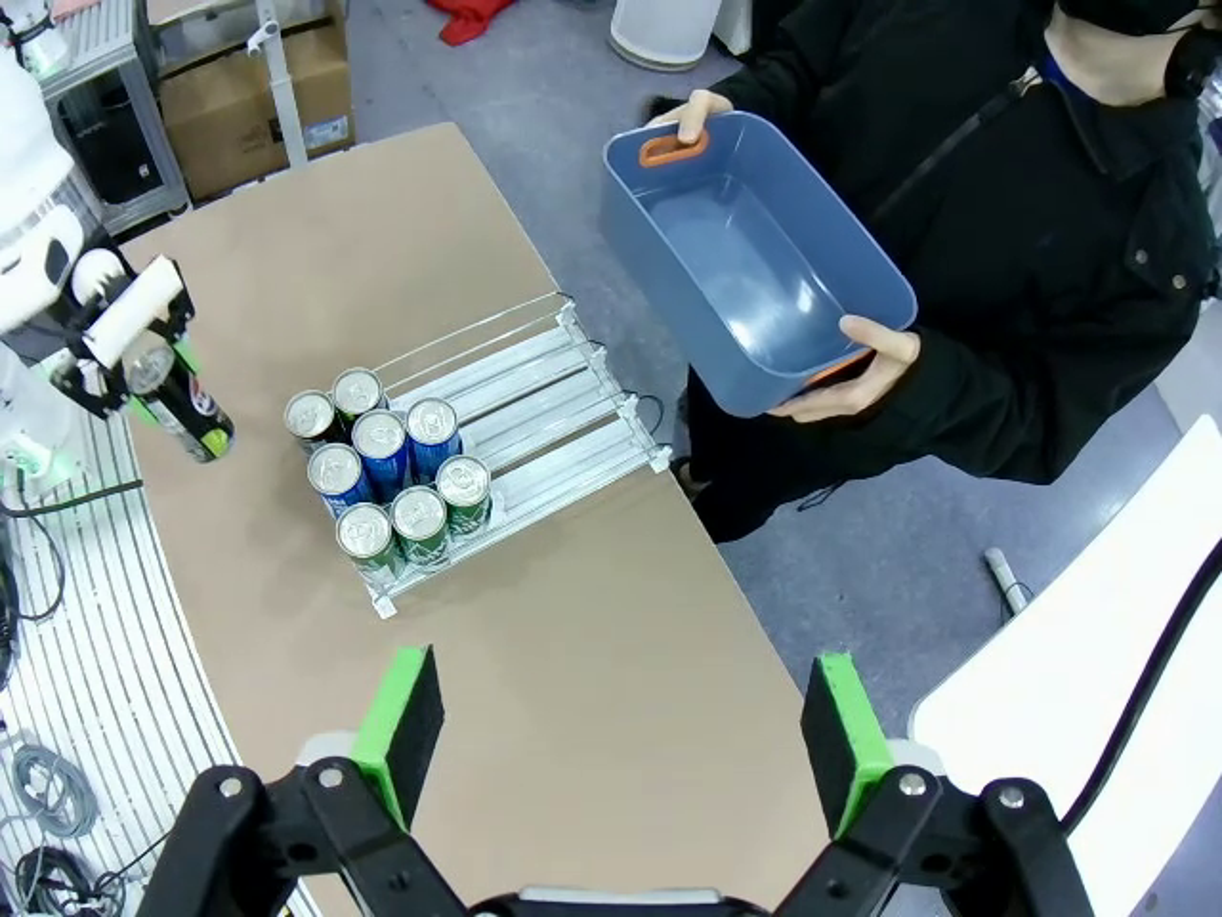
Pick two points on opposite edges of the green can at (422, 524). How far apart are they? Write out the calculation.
True span ≈ 4.8 cm
Endpoints: (395, 527), (446, 523)
Span in pixels = √((446 − 395)² + (527 − 523)²) = 51 px
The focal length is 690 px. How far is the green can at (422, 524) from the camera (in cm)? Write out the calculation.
Distance = focal length × true span ÷ span in pixels = 690 × 4.8 ÷ 51 = 64.9 cm
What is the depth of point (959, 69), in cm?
50.8
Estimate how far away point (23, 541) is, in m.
0.75
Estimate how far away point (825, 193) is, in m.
0.60
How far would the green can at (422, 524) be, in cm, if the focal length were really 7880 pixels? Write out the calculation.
Distance = focal length × true span ÷ span in pixels = 7880 × 4.8 ÷ 51 = 741.6 cm
